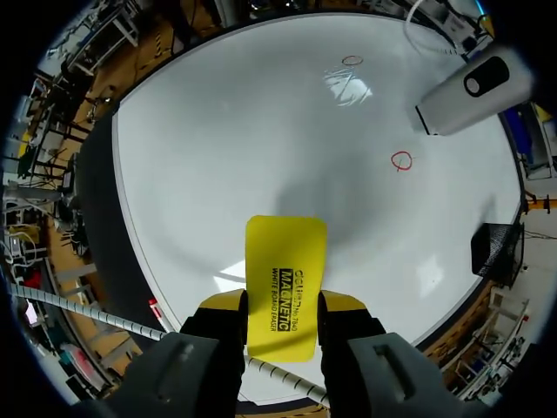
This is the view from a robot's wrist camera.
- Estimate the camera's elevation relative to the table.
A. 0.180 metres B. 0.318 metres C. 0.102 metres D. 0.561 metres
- A. 0.180 metres
